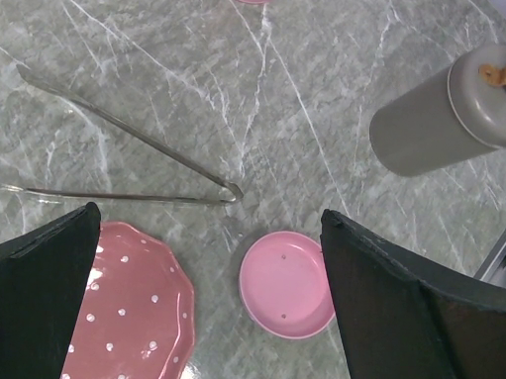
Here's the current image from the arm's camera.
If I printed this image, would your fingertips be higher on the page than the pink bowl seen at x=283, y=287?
yes
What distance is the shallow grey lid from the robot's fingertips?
roughly 346 mm
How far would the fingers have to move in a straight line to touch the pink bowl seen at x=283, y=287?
roughly 308 mm
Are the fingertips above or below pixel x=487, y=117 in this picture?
below
